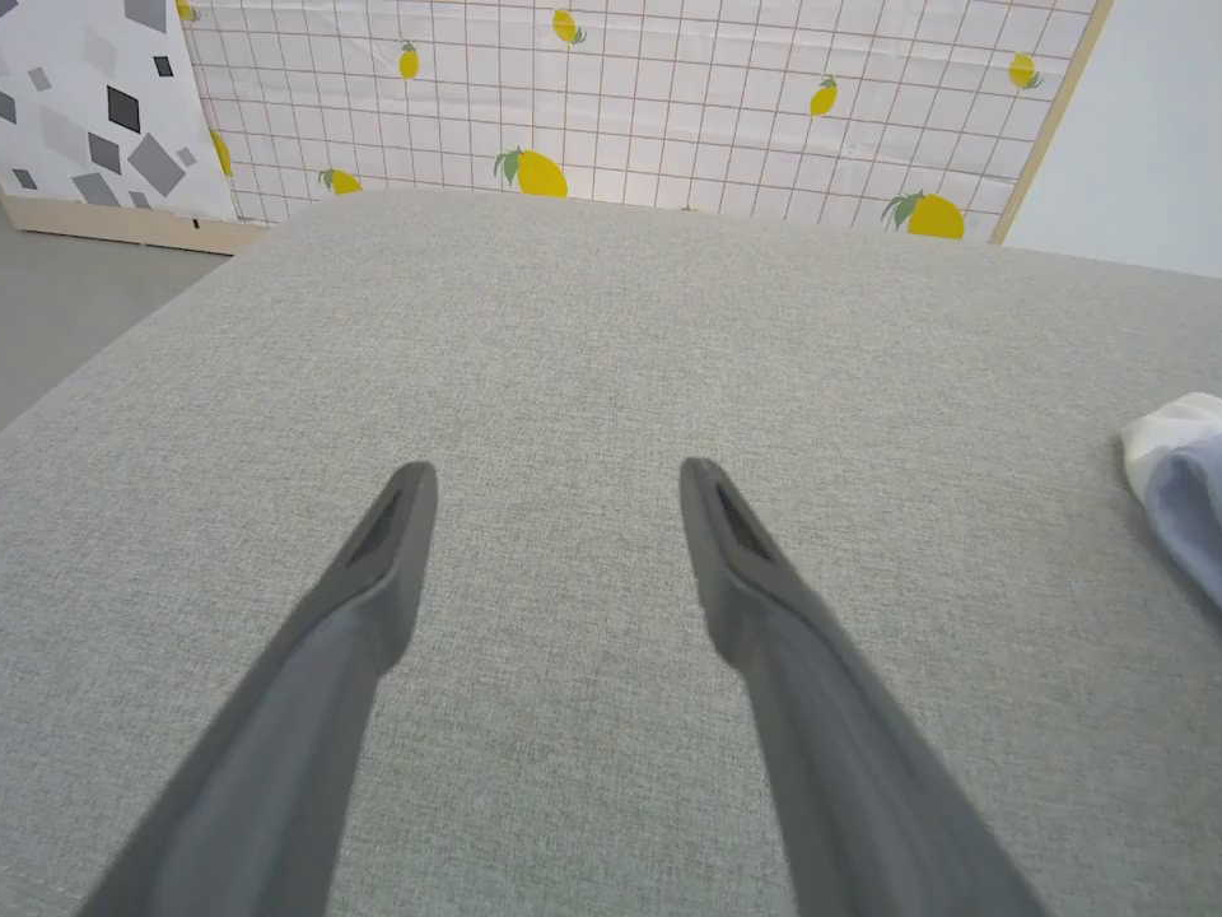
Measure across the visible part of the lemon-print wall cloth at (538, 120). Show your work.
True size ~ 124.7 cm
Endpoints: (209, 120), (1045, 120)
Size in pixels = 1045 - 209 = 836 px
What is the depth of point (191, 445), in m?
0.268
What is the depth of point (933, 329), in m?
0.322
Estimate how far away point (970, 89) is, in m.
0.780
